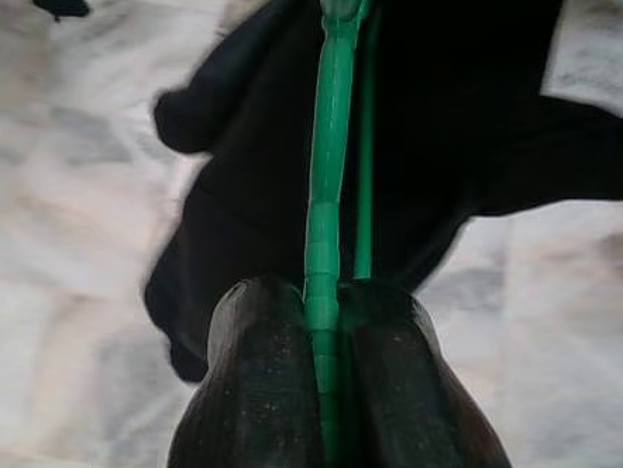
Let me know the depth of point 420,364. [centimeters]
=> It's roughly 6 centimeters from the lens.
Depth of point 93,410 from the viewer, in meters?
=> Roughly 0.78 meters from the viewpoint.
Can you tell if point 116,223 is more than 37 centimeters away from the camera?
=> yes
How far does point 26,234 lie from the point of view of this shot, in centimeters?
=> The depth is 87 centimeters.
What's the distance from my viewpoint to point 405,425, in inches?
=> Somewhere near 2 inches.
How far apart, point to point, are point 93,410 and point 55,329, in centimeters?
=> 14 centimeters or so.
